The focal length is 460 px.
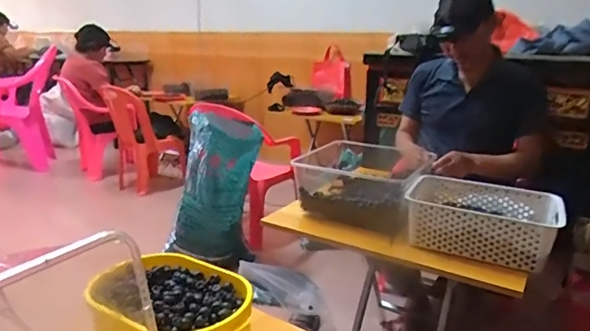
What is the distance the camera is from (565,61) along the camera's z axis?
174.4 cm

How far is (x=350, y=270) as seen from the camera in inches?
77.28

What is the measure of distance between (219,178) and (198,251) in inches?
13.57

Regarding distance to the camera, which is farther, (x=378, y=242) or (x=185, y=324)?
(x=378, y=242)

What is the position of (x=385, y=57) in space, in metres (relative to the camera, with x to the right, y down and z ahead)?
(0.395, -0.468, 1.986)

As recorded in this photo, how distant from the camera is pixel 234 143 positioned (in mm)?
1713

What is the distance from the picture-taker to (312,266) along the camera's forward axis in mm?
2012

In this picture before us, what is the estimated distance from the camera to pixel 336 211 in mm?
1135

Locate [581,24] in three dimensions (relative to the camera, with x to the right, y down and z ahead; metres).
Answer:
(1.447, -0.711, 2.312)

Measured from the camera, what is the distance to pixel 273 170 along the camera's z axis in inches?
100.37

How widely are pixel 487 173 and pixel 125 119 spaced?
2043 millimetres

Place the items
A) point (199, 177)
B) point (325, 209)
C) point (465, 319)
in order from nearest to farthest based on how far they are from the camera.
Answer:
point (325, 209), point (465, 319), point (199, 177)

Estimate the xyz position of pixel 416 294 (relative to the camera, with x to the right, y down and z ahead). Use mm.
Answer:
(426, 453, 1605)

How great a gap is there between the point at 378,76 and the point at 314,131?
851 mm

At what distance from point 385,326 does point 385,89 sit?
39.47 inches

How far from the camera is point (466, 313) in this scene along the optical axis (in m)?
1.40

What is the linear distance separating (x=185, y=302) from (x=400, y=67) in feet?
5.26

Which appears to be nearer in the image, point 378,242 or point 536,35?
point 378,242

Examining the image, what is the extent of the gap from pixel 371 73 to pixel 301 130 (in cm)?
86.7

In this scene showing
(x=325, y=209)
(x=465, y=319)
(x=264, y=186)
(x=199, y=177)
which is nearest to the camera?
(x=325, y=209)

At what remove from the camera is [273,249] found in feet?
6.58

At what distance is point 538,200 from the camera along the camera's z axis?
3.462 feet
